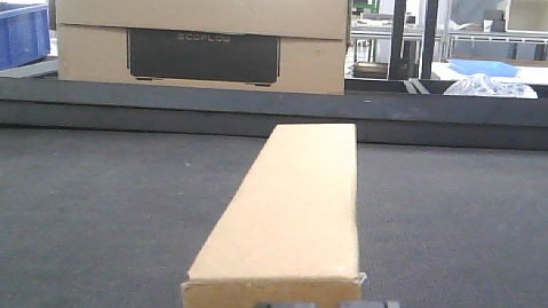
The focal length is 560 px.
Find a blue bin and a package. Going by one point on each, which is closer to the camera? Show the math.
Blue bin: at (4, 37), depth ≈ 155.0 cm
Package: at (290, 215), depth ≈ 21.5 cm
Compare the depths: 21.5 < 155.0
Closer to the camera: package
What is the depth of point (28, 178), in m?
0.70
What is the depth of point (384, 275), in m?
0.50
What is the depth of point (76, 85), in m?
0.89
